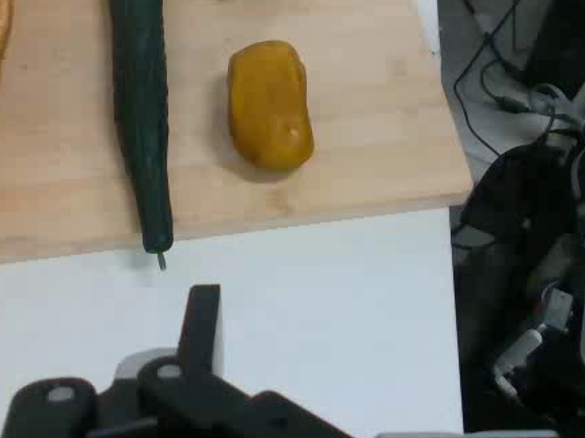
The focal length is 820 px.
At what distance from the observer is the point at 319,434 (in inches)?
4.37

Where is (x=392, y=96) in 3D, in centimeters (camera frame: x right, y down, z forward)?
(7.2, -8.8, 59.3)

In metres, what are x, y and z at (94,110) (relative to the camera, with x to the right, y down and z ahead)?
(-0.136, -0.075, 0.560)

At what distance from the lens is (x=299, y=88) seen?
53.6cm

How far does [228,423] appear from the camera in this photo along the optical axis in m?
0.115

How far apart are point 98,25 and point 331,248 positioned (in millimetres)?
239

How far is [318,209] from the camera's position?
0.542 meters

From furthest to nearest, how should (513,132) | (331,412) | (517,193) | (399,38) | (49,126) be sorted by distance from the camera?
(513,132) > (517,193) > (399,38) > (49,126) > (331,412)

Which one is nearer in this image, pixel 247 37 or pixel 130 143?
pixel 130 143

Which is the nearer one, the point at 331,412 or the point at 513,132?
the point at 331,412

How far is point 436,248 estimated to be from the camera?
0.548 meters

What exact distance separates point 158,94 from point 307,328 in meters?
0.182

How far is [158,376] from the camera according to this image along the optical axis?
0.136 meters

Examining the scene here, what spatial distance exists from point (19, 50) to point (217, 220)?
0.637 feet

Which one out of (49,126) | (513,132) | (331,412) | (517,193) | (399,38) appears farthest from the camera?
(513,132)

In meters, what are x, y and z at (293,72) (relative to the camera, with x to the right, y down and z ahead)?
(0.001, -0.096, 0.536)

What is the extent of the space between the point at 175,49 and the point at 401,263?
22.4 centimetres

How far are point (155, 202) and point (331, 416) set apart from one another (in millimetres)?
169

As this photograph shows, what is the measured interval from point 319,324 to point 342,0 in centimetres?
26.4

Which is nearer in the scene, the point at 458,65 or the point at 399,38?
the point at 399,38

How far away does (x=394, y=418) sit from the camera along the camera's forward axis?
1.605 feet

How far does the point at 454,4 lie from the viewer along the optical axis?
1.430 metres

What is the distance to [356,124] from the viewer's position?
0.578 m
